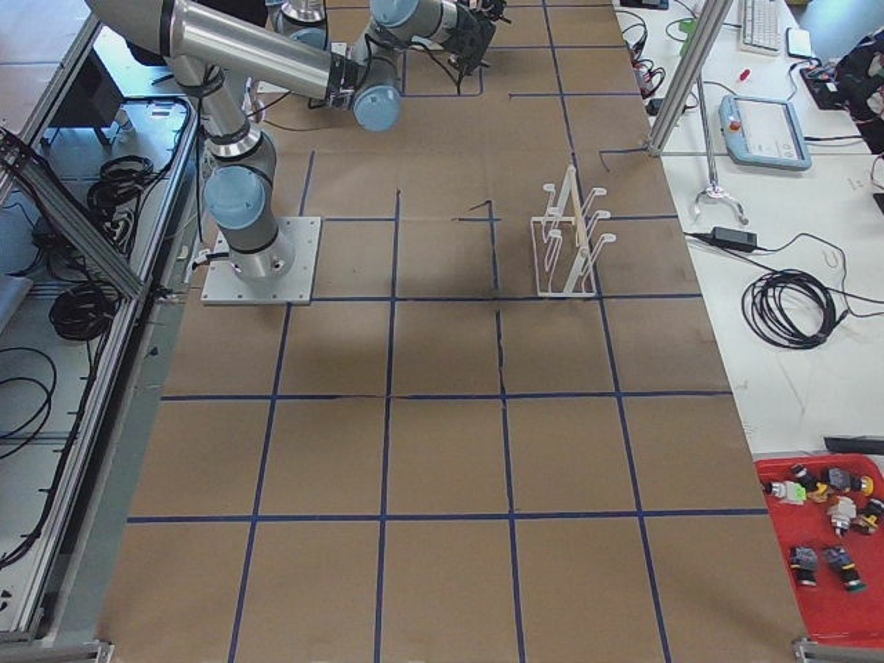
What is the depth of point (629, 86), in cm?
155.3
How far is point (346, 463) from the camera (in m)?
0.995
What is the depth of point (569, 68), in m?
1.598
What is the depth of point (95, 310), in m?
1.921
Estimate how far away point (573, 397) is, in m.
1.056
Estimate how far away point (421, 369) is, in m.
1.092
